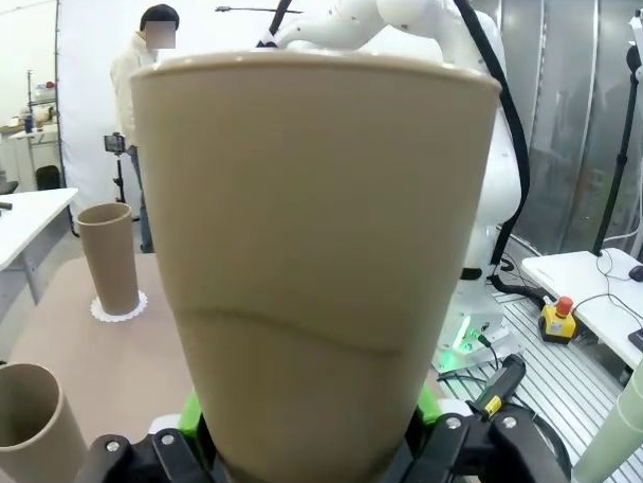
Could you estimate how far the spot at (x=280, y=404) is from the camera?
Maybe 3.1 inches.
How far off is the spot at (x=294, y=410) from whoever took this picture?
3.2 inches or so.
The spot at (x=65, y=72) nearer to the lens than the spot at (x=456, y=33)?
No.
